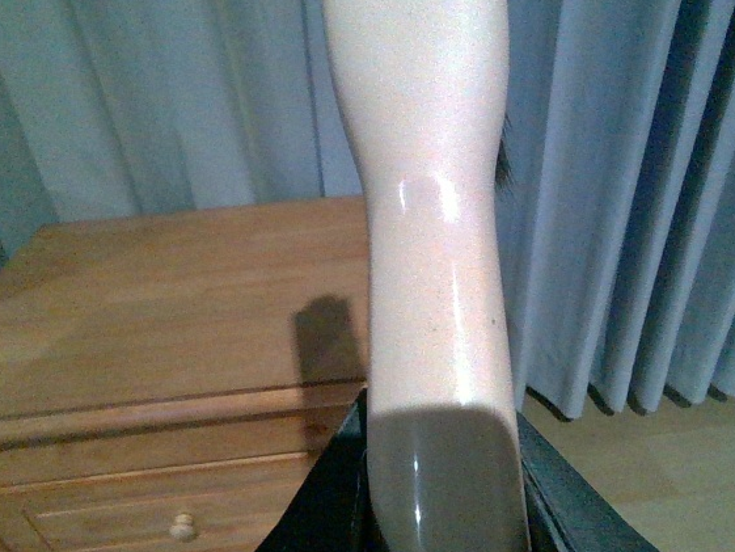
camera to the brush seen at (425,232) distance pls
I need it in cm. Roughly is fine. 9
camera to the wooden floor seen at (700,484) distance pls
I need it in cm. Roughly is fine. 93
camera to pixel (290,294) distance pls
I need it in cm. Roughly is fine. 59
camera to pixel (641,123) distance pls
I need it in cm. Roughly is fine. 72
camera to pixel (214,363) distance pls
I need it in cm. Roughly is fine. 50
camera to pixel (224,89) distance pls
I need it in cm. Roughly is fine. 72
